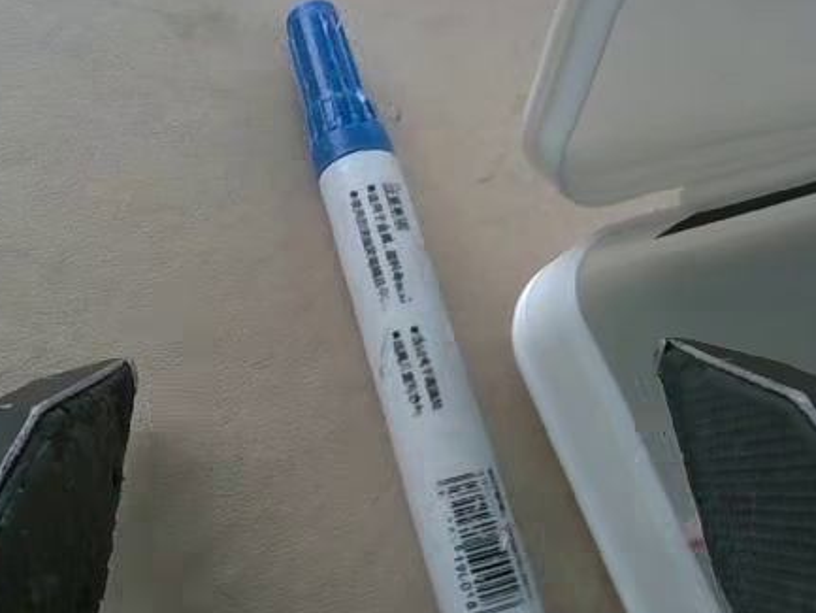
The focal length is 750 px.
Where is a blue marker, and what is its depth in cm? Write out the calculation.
Pixel: (423, 438)
Endpoints: (386, 416), (471, 392)
Span in the image = sqrt((471 - 386)**2 + (416 - 392)**2) = 88 px
True span ~ 1.3 cm
Distance = focal length * true span / span in the image = 750 * 1.3 / 88 = 11.1 cm
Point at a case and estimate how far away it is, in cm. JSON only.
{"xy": [619, 457], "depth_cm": 10.3}
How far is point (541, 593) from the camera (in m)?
0.107
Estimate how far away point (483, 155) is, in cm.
15.0
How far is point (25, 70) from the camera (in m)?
0.135
